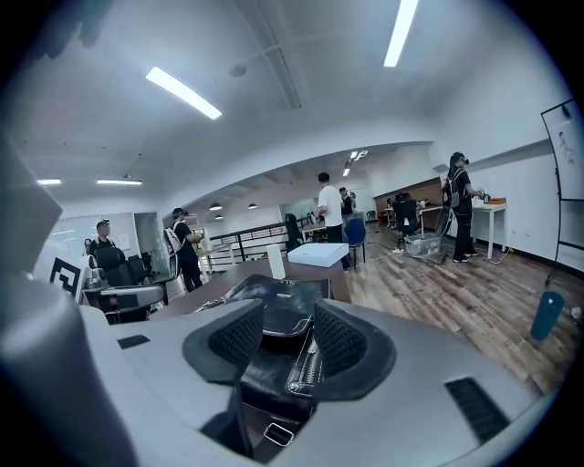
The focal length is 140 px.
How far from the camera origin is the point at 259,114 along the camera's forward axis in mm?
2579

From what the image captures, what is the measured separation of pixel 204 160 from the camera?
3.12 meters

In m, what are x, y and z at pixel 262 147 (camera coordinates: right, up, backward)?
(-0.637, 1.824, -2.720)

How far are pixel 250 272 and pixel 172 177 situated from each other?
4937mm

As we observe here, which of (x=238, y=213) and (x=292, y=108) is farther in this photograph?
(x=238, y=213)

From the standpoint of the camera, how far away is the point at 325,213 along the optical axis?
7.295 ft

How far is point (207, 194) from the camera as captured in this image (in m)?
3.24

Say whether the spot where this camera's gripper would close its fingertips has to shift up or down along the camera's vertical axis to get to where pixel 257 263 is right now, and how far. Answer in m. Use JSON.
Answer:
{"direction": "down", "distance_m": 0.210}

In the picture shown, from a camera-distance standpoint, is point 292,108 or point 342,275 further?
point 292,108

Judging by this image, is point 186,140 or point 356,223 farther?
point 186,140

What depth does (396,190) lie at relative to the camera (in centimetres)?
405.4

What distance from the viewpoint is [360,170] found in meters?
5.19

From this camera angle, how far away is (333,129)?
233.2 centimetres

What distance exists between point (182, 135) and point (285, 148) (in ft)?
8.83

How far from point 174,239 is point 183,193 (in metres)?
2.17

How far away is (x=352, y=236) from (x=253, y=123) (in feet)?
10.70

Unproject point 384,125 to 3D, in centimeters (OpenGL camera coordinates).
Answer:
(187.0, 211.3, -204.9)

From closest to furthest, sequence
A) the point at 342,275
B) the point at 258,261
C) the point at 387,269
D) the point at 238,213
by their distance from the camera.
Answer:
the point at 342,275, the point at 258,261, the point at 387,269, the point at 238,213

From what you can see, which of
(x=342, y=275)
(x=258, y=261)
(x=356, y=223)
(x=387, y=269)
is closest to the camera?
(x=342, y=275)

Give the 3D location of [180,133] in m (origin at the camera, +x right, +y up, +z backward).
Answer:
(-2.741, 2.390, -2.414)

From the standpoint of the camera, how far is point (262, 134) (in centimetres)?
266.9

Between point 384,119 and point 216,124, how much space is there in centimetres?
371.7

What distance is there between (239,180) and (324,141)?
199.7cm

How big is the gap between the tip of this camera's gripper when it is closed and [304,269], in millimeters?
652

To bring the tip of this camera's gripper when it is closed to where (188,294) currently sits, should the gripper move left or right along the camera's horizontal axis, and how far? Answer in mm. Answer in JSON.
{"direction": "left", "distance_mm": 564}

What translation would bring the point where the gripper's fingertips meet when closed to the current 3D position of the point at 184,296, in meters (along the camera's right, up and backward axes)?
(-0.565, -0.304, -0.482)

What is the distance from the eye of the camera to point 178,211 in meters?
2.33
